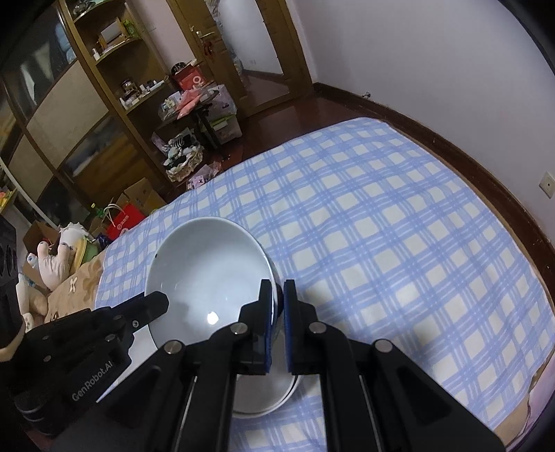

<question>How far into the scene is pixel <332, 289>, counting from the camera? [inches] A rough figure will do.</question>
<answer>10</answer>
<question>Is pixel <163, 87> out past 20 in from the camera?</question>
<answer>yes</answer>
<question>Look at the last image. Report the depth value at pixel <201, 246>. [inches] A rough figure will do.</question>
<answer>6</answer>
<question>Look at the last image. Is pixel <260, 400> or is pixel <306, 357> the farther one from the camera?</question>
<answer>pixel <260, 400></answer>
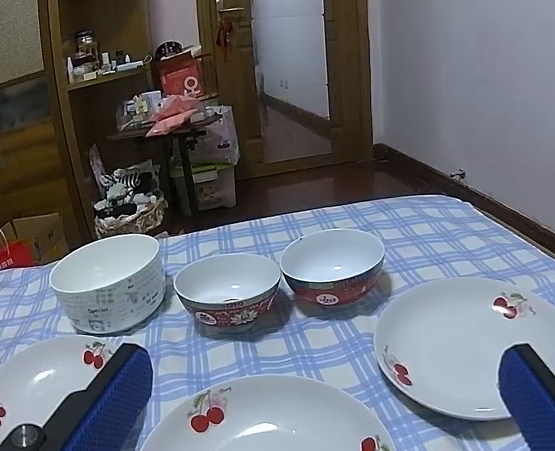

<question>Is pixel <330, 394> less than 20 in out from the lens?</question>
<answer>yes</answer>
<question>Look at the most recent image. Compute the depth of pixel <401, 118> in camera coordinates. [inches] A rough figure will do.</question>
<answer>83</answer>
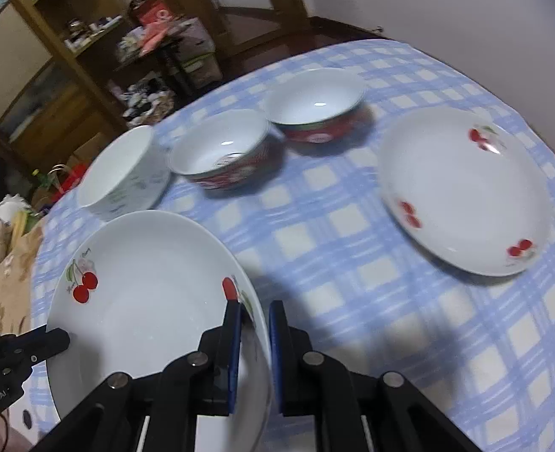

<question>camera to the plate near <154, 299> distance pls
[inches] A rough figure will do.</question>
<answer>6</answer>
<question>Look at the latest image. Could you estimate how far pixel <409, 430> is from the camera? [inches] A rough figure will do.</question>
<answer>2</answer>
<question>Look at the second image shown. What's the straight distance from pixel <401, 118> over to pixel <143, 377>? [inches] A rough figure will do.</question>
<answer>87</answer>
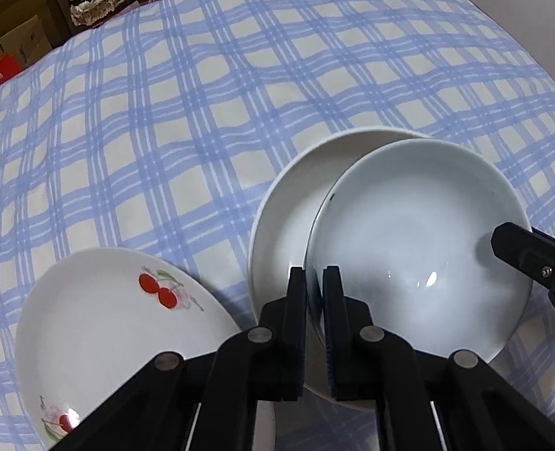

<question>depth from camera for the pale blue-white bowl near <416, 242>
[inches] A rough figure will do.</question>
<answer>6</answer>
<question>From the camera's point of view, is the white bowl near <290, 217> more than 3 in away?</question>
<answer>yes</answer>
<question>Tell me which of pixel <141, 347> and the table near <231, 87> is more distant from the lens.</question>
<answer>table near <231, 87></answer>
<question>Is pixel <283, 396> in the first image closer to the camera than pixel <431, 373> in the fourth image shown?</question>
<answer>no</answer>
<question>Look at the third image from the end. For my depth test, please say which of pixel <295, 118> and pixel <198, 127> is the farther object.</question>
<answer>pixel <295, 118></answer>
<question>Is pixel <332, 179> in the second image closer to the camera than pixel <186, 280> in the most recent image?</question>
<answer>no</answer>
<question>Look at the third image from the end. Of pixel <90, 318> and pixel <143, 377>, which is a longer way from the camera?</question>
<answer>pixel <90, 318></answer>
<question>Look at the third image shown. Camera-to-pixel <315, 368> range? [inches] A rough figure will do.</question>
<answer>3</answer>
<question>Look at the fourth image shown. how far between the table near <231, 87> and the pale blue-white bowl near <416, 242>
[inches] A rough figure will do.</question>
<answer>8</answer>
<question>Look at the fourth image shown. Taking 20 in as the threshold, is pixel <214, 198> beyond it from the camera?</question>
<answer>no</answer>
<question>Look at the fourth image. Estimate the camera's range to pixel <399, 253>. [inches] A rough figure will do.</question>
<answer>6</answer>
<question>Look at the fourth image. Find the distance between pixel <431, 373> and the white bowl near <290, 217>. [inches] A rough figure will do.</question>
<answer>4</answer>
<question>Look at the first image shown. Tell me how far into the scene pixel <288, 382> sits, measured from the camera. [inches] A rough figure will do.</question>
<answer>5</answer>
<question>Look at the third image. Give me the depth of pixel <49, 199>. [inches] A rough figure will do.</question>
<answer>34</answer>
